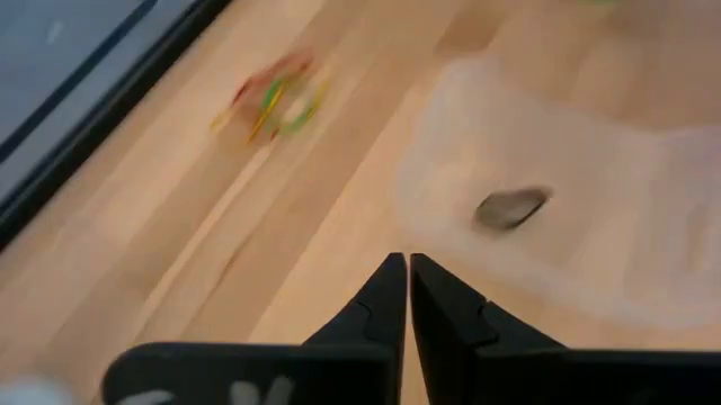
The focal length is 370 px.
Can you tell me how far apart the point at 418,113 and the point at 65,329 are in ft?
1.172

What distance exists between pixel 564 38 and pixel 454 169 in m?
0.195

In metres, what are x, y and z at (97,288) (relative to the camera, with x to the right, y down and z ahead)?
(-0.226, 0.070, 0.307)

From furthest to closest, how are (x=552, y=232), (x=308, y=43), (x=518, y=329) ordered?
(x=308, y=43) > (x=552, y=232) > (x=518, y=329)

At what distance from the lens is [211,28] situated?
1.340 ft

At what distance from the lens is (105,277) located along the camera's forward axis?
0.310m

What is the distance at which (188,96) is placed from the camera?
0.375m

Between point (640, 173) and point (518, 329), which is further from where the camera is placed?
point (640, 173)

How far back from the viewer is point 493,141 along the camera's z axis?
0.334m

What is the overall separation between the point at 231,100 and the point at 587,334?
14.89 inches

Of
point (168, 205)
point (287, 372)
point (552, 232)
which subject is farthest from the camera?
point (168, 205)

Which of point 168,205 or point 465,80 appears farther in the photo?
point 465,80

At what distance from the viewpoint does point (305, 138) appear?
1.143 feet

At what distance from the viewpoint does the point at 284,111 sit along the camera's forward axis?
36.1 cm

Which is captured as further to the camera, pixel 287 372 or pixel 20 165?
pixel 20 165

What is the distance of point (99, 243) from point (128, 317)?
0.077 metres

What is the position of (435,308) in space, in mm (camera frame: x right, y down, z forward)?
(15, 22, 77)

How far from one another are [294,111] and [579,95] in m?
0.276

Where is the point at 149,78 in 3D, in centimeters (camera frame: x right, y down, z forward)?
(-22.4, -13.4, 37.7)

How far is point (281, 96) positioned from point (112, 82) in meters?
0.176

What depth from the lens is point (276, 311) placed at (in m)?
0.292

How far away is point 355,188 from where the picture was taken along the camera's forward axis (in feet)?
1.071

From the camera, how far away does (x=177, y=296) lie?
301mm
